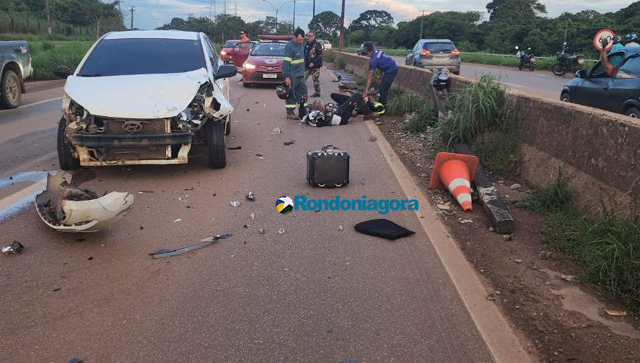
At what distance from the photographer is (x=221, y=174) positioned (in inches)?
278

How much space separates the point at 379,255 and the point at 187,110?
131 inches

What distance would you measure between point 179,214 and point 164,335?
2.33 meters

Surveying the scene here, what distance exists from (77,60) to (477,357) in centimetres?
2421

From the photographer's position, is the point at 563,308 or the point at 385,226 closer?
the point at 563,308

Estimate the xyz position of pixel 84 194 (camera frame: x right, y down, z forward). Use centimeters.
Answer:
(-221, 12, 517)

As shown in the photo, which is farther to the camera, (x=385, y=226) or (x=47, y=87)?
(x=47, y=87)

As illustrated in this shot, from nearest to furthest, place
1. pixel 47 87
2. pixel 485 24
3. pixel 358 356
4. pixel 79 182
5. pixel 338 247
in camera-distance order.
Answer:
pixel 358 356
pixel 338 247
pixel 79 182
pixel 47 87
pixel 485 24

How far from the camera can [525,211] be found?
5606 millimetres

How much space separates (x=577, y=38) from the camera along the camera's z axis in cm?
4191

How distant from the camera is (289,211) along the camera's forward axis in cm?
568

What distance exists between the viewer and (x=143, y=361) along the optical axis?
117 inches

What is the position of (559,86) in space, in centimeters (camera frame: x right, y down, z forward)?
(919, -363, 2078)

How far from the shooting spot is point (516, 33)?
5306 centimetres

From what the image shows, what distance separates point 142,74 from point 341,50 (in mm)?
39478

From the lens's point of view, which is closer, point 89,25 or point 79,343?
point 79,343

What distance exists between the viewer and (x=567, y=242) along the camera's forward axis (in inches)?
180

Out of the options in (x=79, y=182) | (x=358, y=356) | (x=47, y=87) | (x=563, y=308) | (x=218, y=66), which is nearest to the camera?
(x=358, y=356)

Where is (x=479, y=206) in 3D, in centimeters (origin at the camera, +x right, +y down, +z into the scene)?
(174, 27, 591)

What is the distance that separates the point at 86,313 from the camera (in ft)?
11.5

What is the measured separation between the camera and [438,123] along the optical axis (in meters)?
8.90

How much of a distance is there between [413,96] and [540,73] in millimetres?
21511

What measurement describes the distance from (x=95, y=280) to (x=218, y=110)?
343 centimetres
